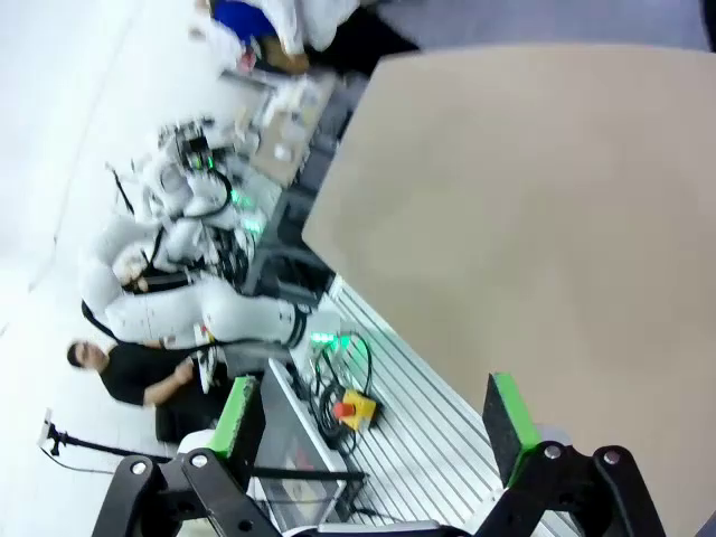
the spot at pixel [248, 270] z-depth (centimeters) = 226.0
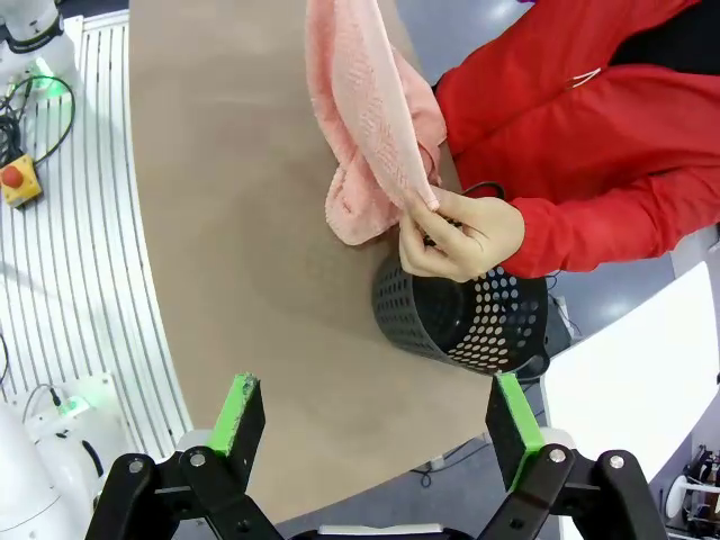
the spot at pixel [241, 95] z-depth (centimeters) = 65.7
